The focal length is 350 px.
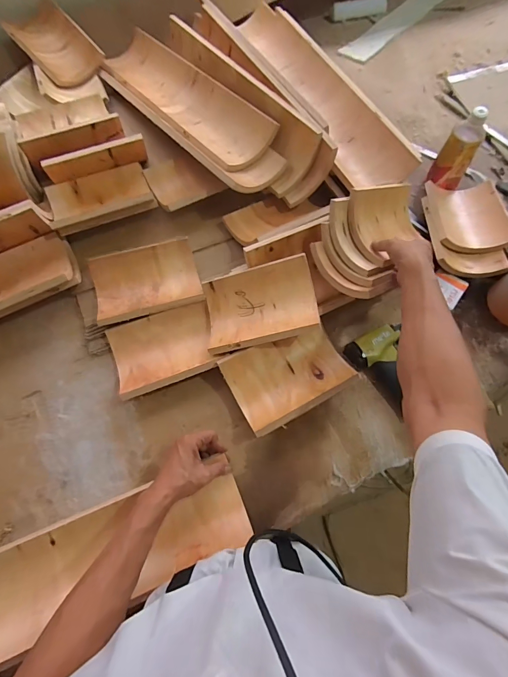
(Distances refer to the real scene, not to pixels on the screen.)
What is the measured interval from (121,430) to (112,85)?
0.802 m

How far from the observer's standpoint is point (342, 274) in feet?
1.984

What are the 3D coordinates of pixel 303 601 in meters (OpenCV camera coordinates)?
(0.043, 0.229, 0.306)

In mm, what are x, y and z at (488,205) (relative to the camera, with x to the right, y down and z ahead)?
(491, -278, 733)

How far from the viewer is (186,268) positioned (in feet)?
2.285

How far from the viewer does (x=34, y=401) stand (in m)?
0.613

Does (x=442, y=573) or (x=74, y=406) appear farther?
(x=74, y=406)

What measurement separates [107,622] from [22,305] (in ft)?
1.657

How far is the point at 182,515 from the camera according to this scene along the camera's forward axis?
1.800ft

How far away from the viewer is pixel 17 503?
1.828ft

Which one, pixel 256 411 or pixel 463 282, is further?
pixel 463 282

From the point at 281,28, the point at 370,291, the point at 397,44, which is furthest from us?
the point at 397,44

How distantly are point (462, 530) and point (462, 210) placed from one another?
0.687 meters

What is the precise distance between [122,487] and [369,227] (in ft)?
2.033

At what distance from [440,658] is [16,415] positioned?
65.6 centimetres

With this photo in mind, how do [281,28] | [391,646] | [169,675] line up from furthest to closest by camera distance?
[281,28] > [169,675] > [391,646]

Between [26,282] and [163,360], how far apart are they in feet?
1.011

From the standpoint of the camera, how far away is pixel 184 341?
0.659 meters

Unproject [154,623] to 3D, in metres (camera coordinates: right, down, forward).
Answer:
(-0.094, 0.270, 0.332)

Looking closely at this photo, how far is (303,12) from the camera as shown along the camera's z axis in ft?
3.419

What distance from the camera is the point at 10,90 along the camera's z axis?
2.654ft

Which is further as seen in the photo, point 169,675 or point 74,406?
point 74,406

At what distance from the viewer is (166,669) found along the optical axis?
26.3 centimetres
